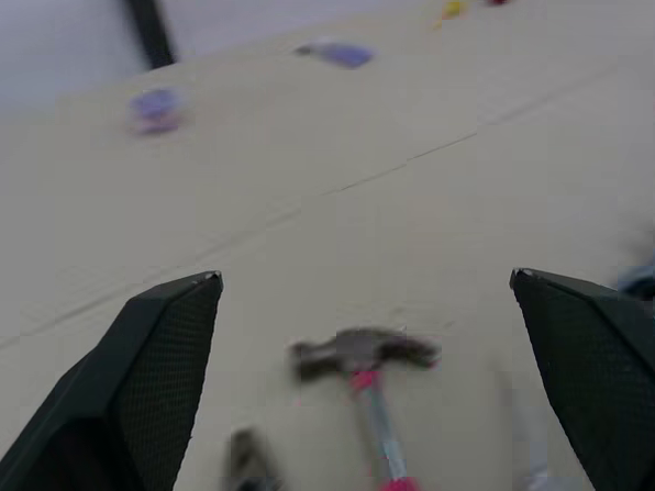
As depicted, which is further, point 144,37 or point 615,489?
point 144,37

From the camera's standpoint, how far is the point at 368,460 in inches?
7.27

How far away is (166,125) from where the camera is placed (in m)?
0.446

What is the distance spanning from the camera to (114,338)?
65 millimetres

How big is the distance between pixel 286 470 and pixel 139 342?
14.5cm

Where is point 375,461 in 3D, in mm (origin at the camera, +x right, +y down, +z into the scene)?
(20, 94, 184)

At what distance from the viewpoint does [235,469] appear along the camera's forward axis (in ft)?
0.568

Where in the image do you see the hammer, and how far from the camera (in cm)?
[366, 357], 20.8 cm

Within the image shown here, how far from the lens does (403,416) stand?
197mm

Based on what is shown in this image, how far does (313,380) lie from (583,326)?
15.7cm

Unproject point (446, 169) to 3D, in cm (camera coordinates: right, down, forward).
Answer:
(9.5, -6.1, 34.8)

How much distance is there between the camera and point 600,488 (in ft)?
0.232

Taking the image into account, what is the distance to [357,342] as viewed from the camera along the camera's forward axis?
21.3cm

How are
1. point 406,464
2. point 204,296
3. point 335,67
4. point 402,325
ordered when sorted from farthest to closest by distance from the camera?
point 335,67
point 402,325
point 406,464
point 204,296

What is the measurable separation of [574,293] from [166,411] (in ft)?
0.247

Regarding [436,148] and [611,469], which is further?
[436,148]

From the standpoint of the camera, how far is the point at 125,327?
67 millimetres

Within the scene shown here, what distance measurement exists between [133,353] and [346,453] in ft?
0.496
